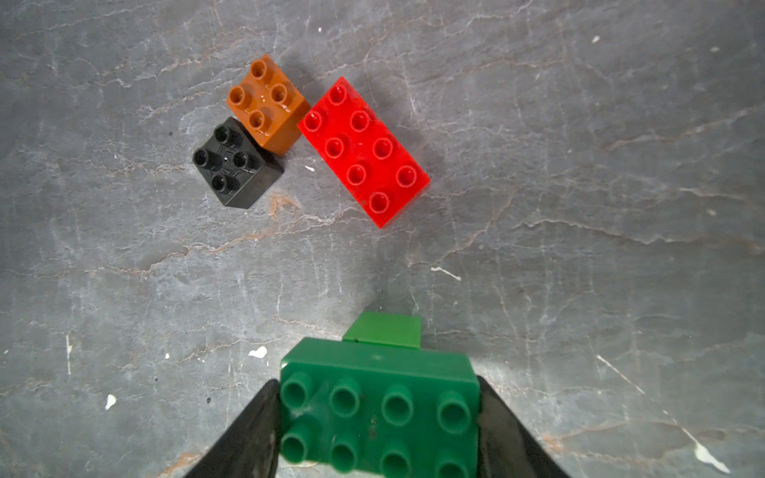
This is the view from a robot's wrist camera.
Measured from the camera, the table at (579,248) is 5.0 in away.
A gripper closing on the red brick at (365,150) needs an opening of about 1.2 in.
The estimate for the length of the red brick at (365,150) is 2.5 in.
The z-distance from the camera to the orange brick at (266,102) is 5.3 in.
